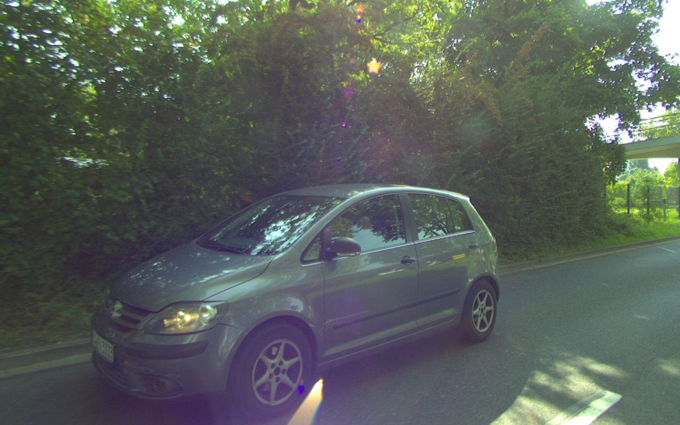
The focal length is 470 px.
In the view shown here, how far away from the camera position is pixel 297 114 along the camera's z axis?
6599 mm

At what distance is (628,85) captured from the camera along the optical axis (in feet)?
47.8

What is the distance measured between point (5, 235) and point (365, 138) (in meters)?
4.93

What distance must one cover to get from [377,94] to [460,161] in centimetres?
257

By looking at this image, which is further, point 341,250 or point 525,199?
point 525,199

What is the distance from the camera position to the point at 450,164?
29.4 ft

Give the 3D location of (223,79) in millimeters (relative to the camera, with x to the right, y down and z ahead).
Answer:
(-1628, -1797, 6513)

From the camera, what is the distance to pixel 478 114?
30.4ft

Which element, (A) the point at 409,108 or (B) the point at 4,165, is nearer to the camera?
(B) the point at 4,165

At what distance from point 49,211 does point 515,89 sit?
27.5 feet

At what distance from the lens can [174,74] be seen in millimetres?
6007

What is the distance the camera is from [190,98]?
5.83 meters

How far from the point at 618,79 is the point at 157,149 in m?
15.3

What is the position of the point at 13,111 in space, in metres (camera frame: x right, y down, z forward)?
(-3.47, -1.04, 4.90)

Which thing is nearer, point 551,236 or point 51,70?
point 51,70

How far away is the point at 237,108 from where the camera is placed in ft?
21.8

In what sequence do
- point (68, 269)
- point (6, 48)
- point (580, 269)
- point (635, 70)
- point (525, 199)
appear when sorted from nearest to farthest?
point (6, 48) < point (68, 269) < point (580, 269) < point (525, 199) < point (635, 70)

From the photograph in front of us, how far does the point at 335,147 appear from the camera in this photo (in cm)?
727

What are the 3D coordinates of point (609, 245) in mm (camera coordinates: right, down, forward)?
(7373, 857, 13120)

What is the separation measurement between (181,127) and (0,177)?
2.09 metres

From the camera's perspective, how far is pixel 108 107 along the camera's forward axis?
5.40 meters

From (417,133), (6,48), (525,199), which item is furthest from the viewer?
(525,199)

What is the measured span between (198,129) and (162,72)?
138 centimetres
